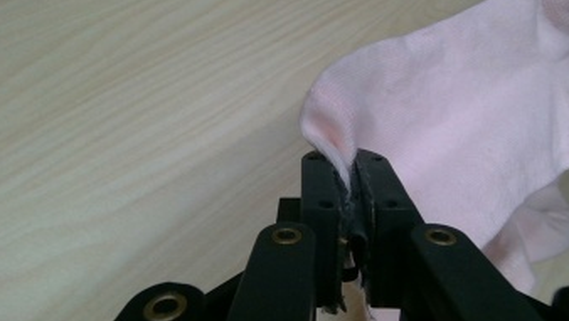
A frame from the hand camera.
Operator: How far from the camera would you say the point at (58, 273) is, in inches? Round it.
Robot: about 7 inches
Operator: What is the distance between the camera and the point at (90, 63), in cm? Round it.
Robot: about 23 centimetres
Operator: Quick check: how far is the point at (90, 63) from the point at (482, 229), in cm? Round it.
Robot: about 23 centimetres
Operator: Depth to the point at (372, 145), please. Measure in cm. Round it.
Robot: about 12 centimetres
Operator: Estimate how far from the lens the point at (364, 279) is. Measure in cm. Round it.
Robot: about 9 centimetres
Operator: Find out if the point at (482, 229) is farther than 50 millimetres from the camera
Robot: yep
